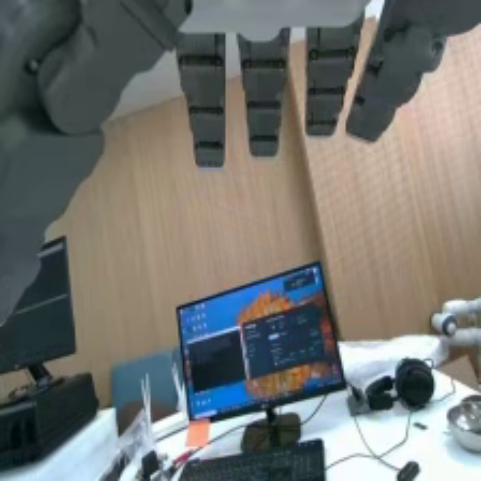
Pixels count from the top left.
Which has the larger depth value, the monitor @ column 269, row 342 or the keyboard @ column 303, row 462? -> monitor
Actual length of the monitor @ column 269, row 342, please. [inches] Leave out the unit. -> 21
